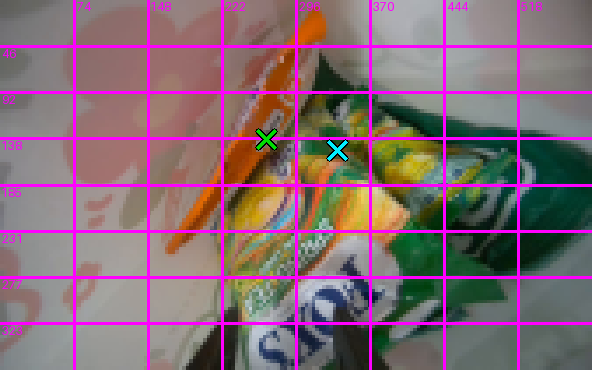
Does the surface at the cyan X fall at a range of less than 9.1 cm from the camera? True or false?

false

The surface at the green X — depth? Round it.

12 cm

